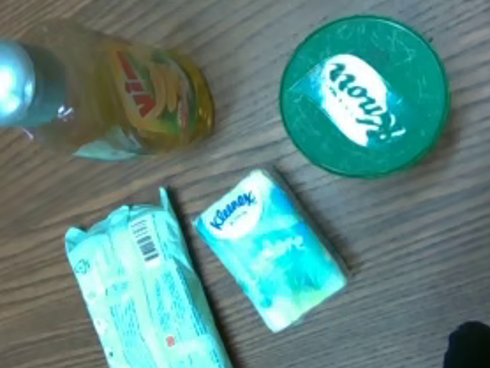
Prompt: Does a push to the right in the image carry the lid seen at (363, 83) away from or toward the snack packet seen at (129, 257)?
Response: Away from.

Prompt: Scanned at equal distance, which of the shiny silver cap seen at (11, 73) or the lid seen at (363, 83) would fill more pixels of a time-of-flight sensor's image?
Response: The lid.

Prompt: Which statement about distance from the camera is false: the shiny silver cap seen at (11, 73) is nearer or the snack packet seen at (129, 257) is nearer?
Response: The snack packet is nearer.

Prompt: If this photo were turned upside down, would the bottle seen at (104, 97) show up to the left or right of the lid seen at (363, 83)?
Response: Right.

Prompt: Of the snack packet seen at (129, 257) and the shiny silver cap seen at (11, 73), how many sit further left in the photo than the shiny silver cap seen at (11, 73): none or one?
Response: None.

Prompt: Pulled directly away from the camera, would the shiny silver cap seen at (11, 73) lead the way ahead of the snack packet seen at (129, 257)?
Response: No.

